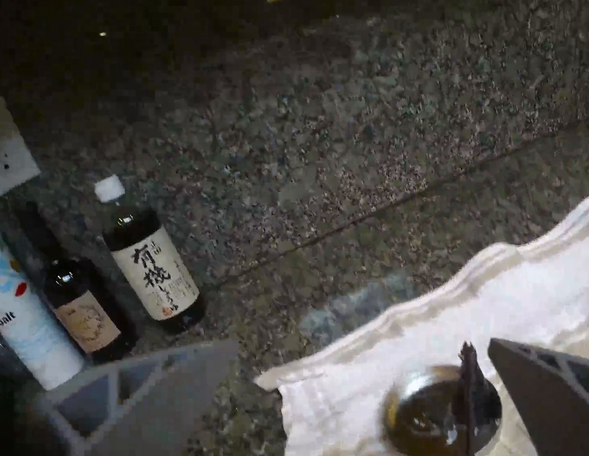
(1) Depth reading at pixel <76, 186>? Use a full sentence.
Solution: The z-distance from the camera to pixel <76, 186> is 51.1 cm.
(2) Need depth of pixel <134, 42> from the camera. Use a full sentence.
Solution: The estimated depth of pixel <134, 42> from the camera is 48.0 cm.
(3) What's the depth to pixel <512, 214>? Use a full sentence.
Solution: The camera is separated from pixel <512, 214> by 46.1 cm.
